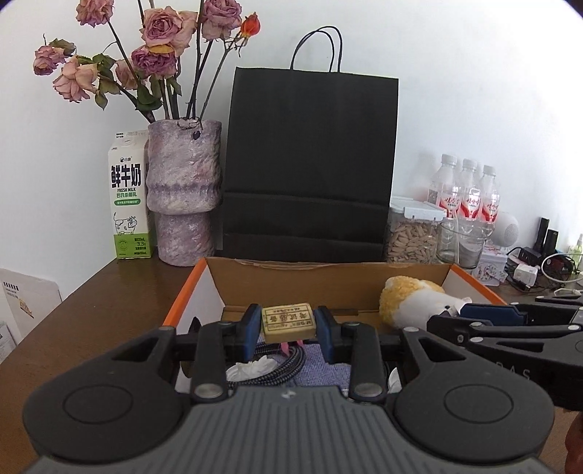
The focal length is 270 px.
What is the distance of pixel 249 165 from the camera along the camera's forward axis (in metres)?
0.39

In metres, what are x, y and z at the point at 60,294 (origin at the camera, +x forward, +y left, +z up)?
(0.594, 0.692, -0.151)

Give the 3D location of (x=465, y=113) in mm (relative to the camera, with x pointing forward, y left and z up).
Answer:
(451, -382, 285)

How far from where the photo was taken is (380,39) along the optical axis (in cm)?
40.7

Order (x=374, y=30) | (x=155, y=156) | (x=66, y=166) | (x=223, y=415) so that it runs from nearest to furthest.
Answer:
(x=223, y=415)
(x=155, y=156)
(x=374, y=30)
(x=66, y=166)

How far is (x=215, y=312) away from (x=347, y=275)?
15.8 centimetres

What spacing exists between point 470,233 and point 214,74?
53.9 cm

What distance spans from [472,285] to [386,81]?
1.014 feet

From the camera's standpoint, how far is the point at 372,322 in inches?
12.50

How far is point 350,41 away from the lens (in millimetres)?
411

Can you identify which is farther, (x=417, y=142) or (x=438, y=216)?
(x=417, y=142)

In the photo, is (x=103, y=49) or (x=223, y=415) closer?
(x=223, y=415)

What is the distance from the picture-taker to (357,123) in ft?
1.20

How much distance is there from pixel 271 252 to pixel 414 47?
0.51 m

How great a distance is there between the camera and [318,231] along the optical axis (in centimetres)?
41.9

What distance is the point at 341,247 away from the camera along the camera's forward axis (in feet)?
1.39

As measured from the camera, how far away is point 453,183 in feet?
1.51

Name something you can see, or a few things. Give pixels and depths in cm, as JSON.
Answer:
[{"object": "cardboard box", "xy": [328, 276], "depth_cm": 31.7}, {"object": "small tan eraser", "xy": [287, 323], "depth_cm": 13.7}, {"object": "black paper bag", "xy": [310, 164], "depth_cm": 38.9}, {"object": "milk carton", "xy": [128, 204], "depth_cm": 41.7}]
